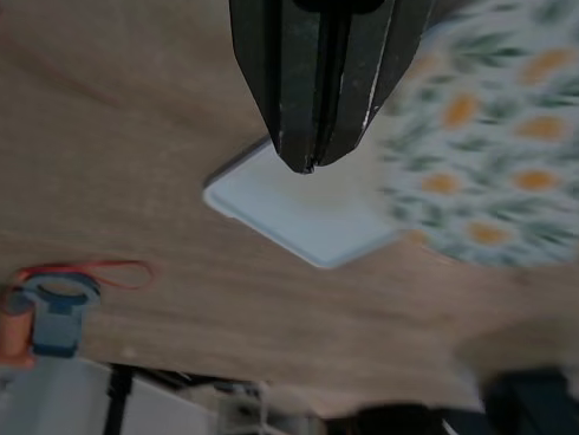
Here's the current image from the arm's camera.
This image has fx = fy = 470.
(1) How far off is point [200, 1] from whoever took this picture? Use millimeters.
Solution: 227
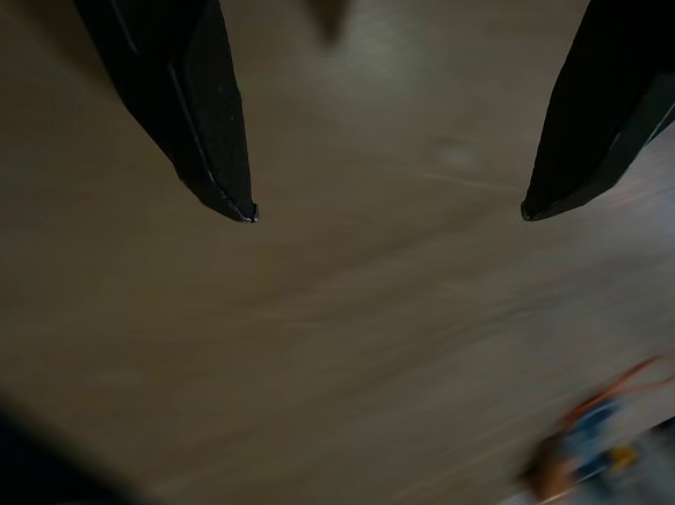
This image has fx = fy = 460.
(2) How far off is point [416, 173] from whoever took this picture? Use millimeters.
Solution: 167
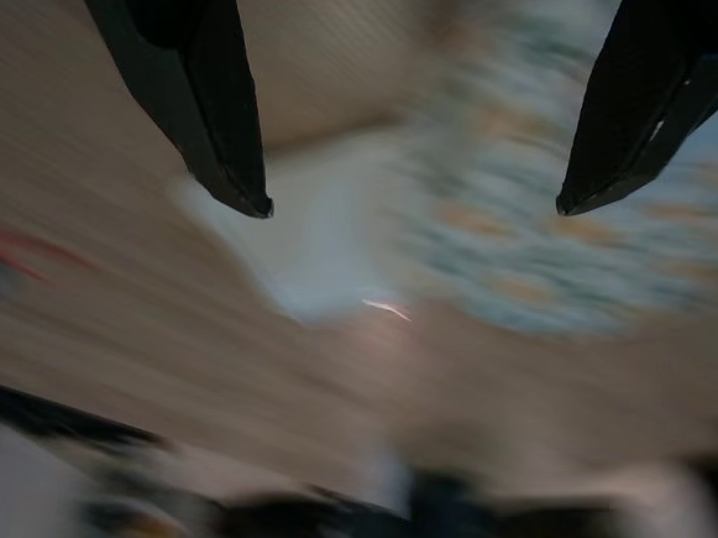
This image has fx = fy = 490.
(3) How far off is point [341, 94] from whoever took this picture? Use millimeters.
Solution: 250
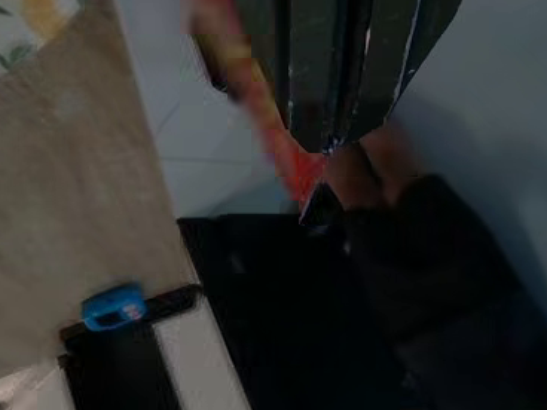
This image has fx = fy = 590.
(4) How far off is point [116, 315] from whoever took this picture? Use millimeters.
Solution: 610
